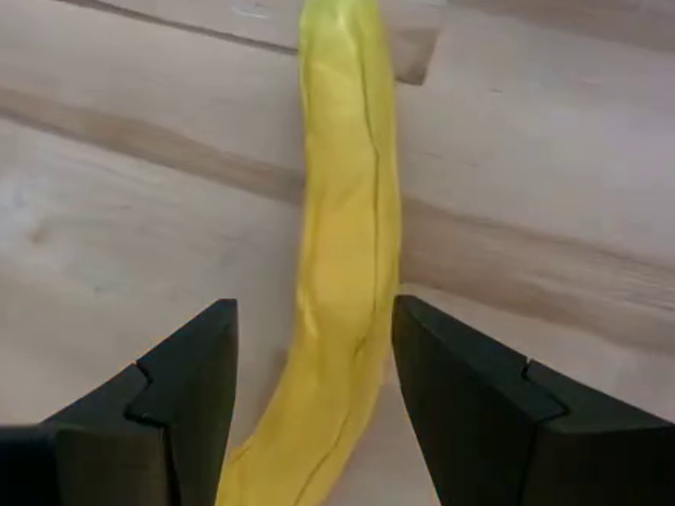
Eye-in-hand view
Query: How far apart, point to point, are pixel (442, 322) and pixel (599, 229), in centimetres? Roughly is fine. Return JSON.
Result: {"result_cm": 10}
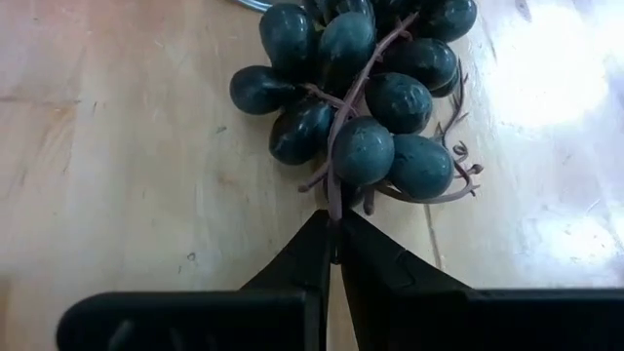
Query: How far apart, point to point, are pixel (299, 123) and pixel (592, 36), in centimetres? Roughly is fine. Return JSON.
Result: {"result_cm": 18}
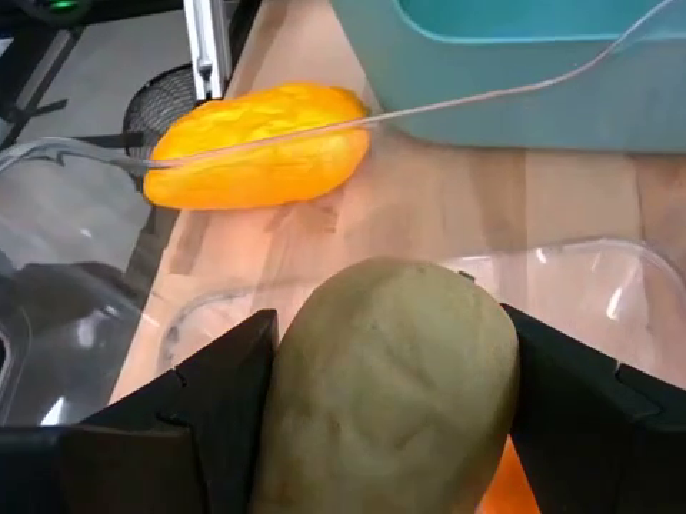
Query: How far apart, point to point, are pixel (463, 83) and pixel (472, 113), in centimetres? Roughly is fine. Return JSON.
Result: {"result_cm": 2}
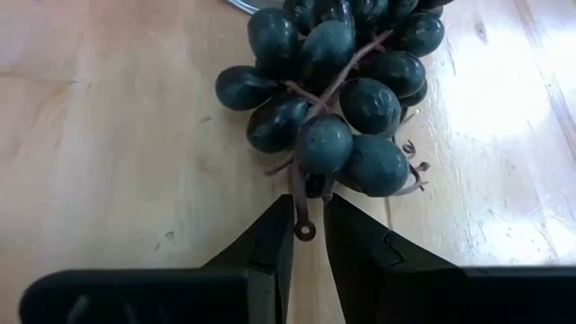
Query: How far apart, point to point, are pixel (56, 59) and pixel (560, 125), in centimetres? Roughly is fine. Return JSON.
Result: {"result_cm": 26}
